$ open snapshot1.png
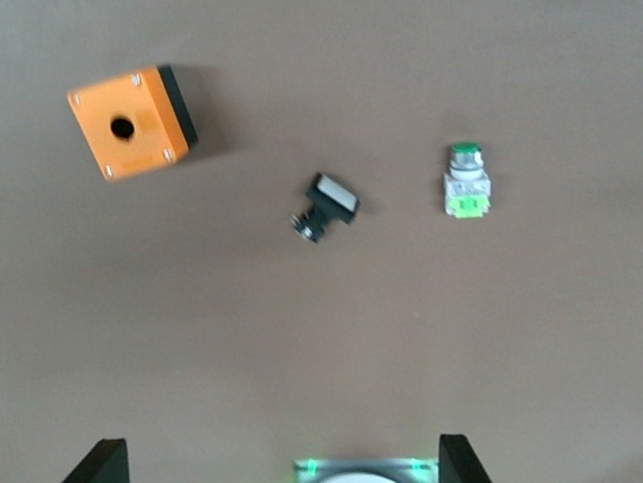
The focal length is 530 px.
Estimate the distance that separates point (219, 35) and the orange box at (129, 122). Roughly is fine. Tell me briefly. Just about 4 inches.
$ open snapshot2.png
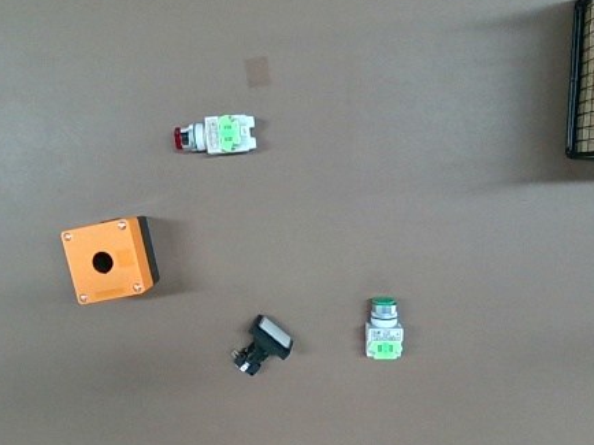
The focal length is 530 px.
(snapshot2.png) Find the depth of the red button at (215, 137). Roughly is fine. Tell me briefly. 22 inches from the camera.
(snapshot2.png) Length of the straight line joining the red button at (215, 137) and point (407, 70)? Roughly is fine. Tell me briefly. Around 8 inches.
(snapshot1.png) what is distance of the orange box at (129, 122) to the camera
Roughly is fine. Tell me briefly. 18 inches or so.
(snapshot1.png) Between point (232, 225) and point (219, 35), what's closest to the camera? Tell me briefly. Point (219, 35) is closer to the camera.
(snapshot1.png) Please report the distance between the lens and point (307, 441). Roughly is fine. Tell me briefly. The camera is 26 inches from point (307, 441).
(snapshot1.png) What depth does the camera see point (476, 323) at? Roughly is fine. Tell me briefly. Maybe 22 inches.
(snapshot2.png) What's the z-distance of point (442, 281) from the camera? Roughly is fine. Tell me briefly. I'd say 23 inches.
